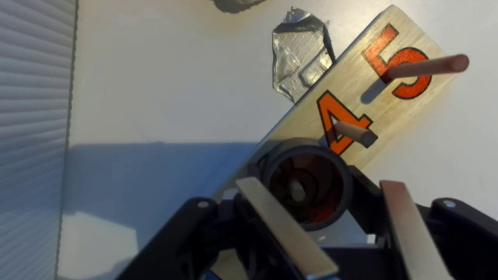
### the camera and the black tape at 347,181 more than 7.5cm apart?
yes

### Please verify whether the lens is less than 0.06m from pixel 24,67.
no

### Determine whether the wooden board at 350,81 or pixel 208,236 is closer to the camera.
Pixel 208,236 is the nearer one.

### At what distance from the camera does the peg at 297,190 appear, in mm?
Somewhere near 156mm.

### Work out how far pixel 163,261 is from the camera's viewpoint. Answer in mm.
Depth: 81mm.

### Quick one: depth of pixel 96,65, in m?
About 0.18m.

